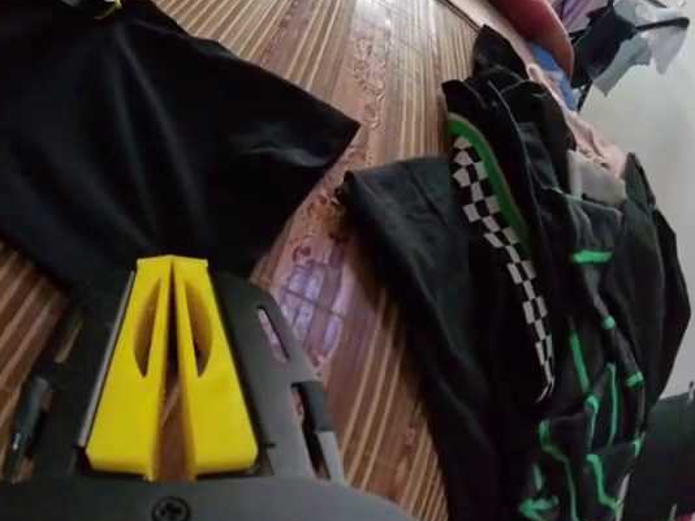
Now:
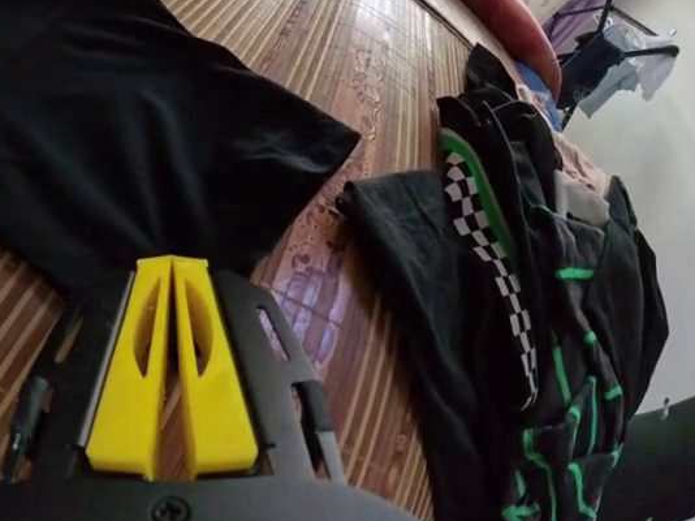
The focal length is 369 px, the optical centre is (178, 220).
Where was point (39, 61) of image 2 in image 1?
[39, 70]
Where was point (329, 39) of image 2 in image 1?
[330, 29]
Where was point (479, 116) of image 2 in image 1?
[485, 98]
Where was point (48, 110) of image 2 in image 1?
[49, 117]
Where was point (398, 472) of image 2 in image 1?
[408, 466]
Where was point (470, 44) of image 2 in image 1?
[477, 26]
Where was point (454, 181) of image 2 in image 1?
[462, 167]
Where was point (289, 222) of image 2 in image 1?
[289, 215]
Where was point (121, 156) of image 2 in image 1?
[120, 158]
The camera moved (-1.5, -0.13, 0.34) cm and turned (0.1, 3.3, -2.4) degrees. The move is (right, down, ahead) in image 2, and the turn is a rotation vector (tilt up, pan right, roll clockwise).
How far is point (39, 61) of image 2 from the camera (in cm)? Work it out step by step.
Match in image 1: (39, 70)
Lens distortion: too large to triangulate
Depth by eye ≈ 28.3 cm
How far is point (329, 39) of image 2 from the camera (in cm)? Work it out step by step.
Match in image 1: (330, 29)
Lens distortion: too large to triangulate
Depth by eye ≈ 40.2 cm
